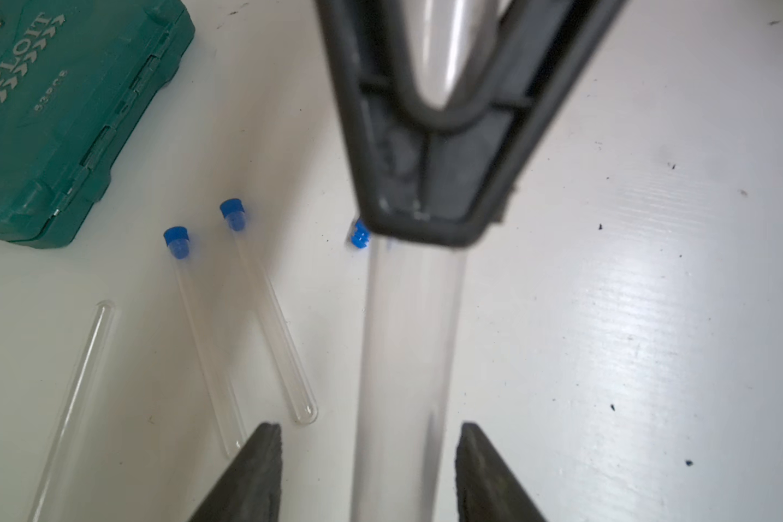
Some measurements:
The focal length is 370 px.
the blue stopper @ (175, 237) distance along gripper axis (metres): 0.185
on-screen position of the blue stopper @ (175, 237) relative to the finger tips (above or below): above
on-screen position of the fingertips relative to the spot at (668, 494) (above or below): above
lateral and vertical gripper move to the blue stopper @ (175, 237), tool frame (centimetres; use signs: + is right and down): (-14.7, 3.9)
